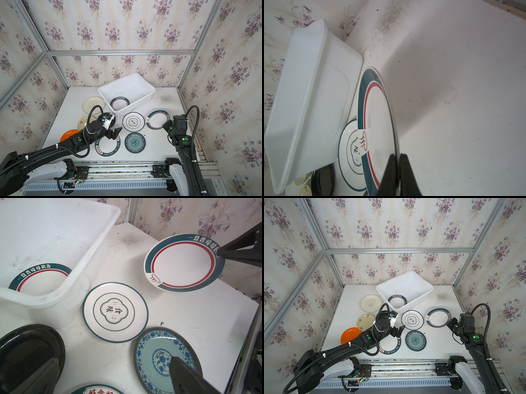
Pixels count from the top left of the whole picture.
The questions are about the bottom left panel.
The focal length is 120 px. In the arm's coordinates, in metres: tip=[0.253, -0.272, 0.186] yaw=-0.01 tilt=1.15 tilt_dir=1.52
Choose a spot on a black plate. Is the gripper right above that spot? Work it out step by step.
Black plate: pixel (15, 360)
Going straight down, the gripper lands at: (106, 384)
Error right in the picture ≈ -0.183 m
Error up in the picture ≈ 0.037 m
Picture right, in the arm's axes = (cos(yaw), sin(yaw)) = (cos(-0.01), sin(-0.01)) = (1.000, -0.010)
Picture up, in the arm's axes = (-sin(yaw), cos(yaw)) = (0.010, 1.000)
Move = error right × picture right + error up × picture up = -0.183 × (1.000, -0.010) + 0.037 × (0.010, 1.000) = (-0.183, 0.039) m
Goal = tip + move = (0.253, -0.272) + (-0.183, 0.039) = (0.070, -0.233) m
Length of the move = √((-0.183)² + 0.039²) = 0.187 m
Lined up (within 0.02 m)? 0.187 ≥ 0.02, so no
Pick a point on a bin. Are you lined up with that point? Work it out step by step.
Bin: pixel (52, 311)
Going straight down, the gripper lands at: (106, 384)
Error right in the picture ≈ -0.101 m
Error up in the picture ≈ 0.093 m
Picture right, in the arm's axes = (cos(yaw), sin(yaw)) = (cos(-0.01), sin(-0.01)) = (1.000, -0.010)
Picture up, in the arm's axes = (-sin(yaw), cos(yaw)) = (0.010, 1.000)
Move = error right × picture right + error up × picture up = -0.101 × (1.000, -0.010) + 0.093 × (0.010, 1.000) = (-0.100, 0.094) m
Goal = tip + move = (0.253, -0.272) + (-0.100, 0.094) = (0.153, -0.178) m
Length of the move = √((-0.100)² + 0.094²) = 0.137 m
Lined up (within 0.02 m)? 0.137 ≥ 0.02, so no
